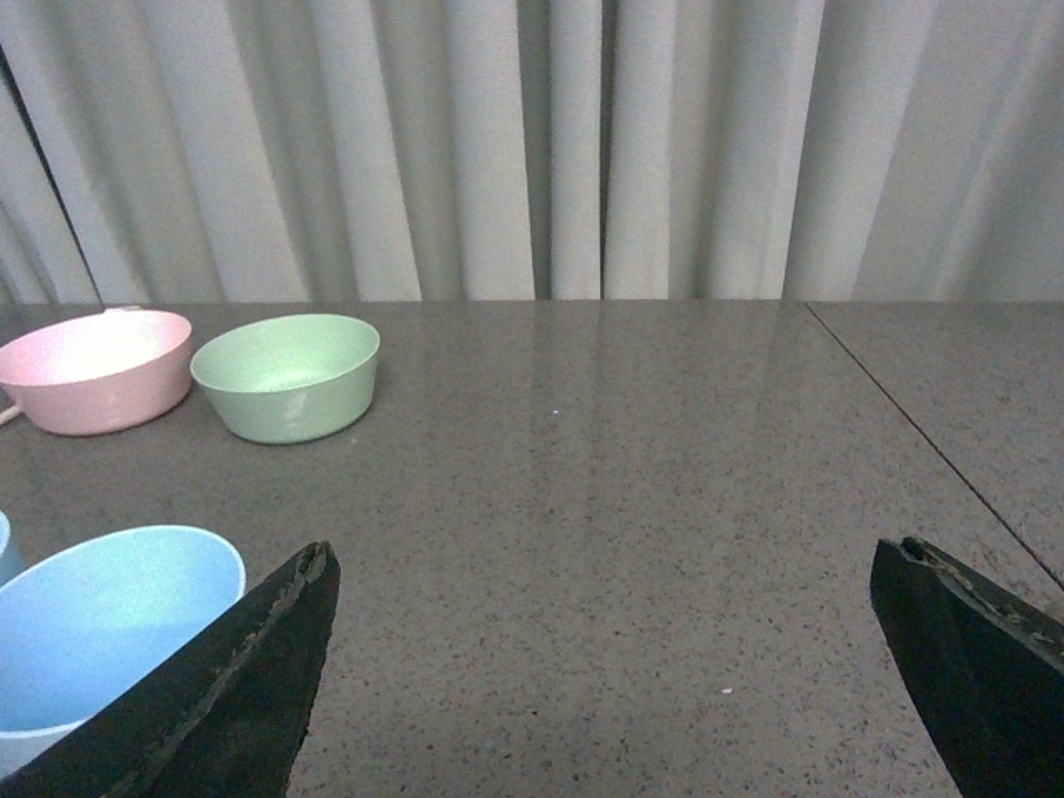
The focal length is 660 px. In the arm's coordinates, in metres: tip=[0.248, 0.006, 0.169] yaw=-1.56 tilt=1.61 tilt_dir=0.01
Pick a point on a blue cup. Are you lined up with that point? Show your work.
Blue cup: at (97, 614)
Where the gripper would land, going straight down: below the picture
Offset right in the picture: about -0.158 m
Offset up in the picture: about 0.085 m
Picture right, in the arm's axes = (cos(yaw), sin(yaw)) = (cos(-1.56), sin(-1.56)) = (0.011, -1.000)
Picture up, in the arm's axes = (-sin(yaw), cos(yaw)) = (1.000, 0.011)
Move = offset right * picture right + offset up * picture up = -0.158 * (0.011, -1.000) + 0.085 * (1.000, 0.011) = (0.083, 0.159) m
New position = tip + move = (0.248, 0.006) + (0.083, 0.159) = (0.331, 0.165) m
Length of the move = sqrt(0.083^2 + 0.159^2) = 0.179 m
Lined up (within 0.02 m)? 0.179 >= 0.02, so no
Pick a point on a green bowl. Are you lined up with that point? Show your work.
Green bowl: at (311, 399)
Where the gripper would land, going straight down: below the picture
Offset right in the picture: about -0.143 m
Offset up in the picture: about 0.271 m
Picture right, in the arm's axes = (cos(yaw), sin(yaw)) = (cos(-1.56), sin(-1.56)) = (0.011, -1.000)
Picture up, in the arm's axes = (-sin(yaw), cos(yaw)) = (1.000, 0.011)
Move = offset right * picture right + offset up * picture up = -0.143 * (0.011, -1.000) + 0.271 * (1.000, 0.011) = (0.269, 0.146) m
New position = tip + move = (0.248, 0.006) + (0.269, 0.146) = (0.517, 0.152) m
Length of the move = sqrt(0.269^2 + 0.146^2) = 0.306 m
Lined up (within 0.02 m)? 0.306 >= 0.02, so no
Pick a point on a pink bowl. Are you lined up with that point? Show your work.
Pink bowl: at (127, 389)
Where the gripper would land, going straight down: below the picture
Offset right in the picture: about -0.266 m
Offset up in the picture: about 0.290 m
Picture right, in the arm's axes = (cos(yaw), sin(yaw)) = (cos(-1.56), sin(-1.56)) = (0.011, -1.000)
Picture up, in the arm's axes = (-sin(yaw), cos(yaw)) = (1.000, 0.011)
Move = offset right * picture right + offset up * picture up = -0.266 * (0.011, -1.000) + 0.290 * (1.000, 0.011) = (0.287, 0.269) m
New position = tip + move = (0.248, 0.006) + (0.287, 0.269) = (0.535, 0.275) m
Length of the move = sqrt(0.287^2 + 0.269^2) = 0.393 m
Lined up (within 0.02 m)? 0.393 >= 0.02, so no
